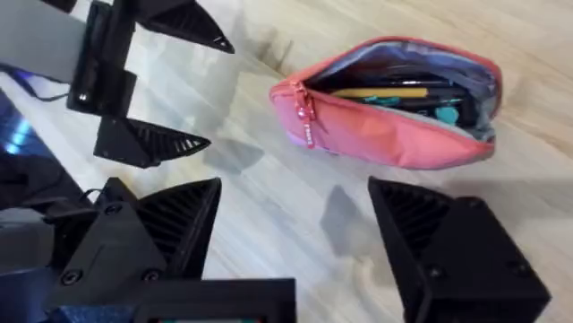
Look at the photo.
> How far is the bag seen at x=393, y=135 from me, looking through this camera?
301 mm from the camera.
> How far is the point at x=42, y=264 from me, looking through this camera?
348 mm from the camera.
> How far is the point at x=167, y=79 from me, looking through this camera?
514 mm from the camera.
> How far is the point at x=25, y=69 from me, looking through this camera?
262 mm from the camera.
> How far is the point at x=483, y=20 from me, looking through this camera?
343 mm from the camera.
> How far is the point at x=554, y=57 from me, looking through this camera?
316 mm from the camera.
